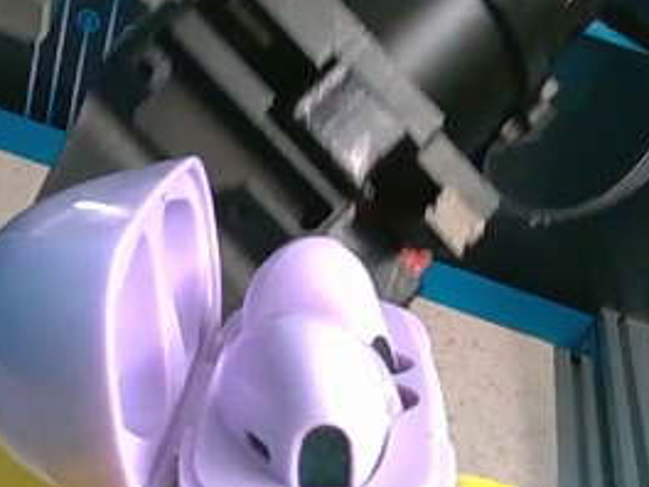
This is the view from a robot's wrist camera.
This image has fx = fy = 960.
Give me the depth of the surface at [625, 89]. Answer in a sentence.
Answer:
The photo places the surface at [625, 89] at a depth of 65.7 cm.
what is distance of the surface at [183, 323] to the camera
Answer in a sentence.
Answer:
The camera is separated from the surface at [183, 323] by 7.8 cm.
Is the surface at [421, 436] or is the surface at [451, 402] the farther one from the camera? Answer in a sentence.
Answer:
Looking at the surface at [421, 436] and the surface at [451, 402], the one further back is the surface at [451, 402].
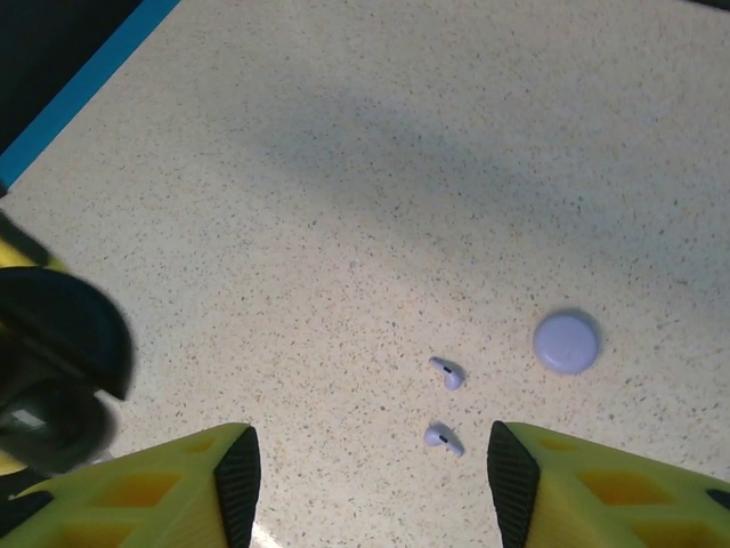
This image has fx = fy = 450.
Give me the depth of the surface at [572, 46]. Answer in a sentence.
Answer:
The photo places the surface at [572, 46] at a depth of 46.7 cm.
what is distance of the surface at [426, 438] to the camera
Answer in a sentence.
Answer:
The camera is separated from the surface at [426, 438] by 36.1 cm.
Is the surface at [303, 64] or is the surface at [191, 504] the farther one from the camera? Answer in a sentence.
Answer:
Looking at the surface at [303, 64] and the surface at [191, 504], the one further back is the surface at [303, 64].
